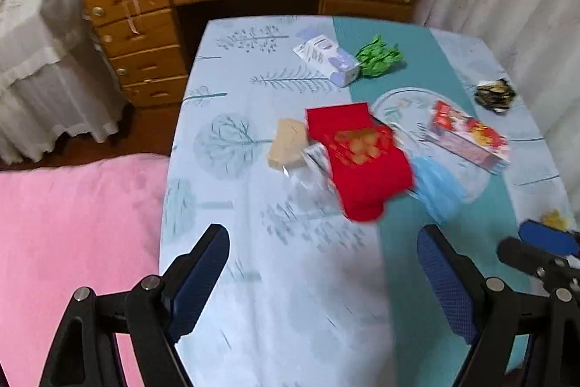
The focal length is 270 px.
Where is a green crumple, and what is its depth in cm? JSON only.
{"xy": [375, 58], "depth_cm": 38.6}
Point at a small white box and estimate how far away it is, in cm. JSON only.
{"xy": [319, 53], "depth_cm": 38.1}
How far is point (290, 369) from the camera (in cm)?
20.1
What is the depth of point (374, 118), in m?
0.348
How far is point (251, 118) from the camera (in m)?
0.345
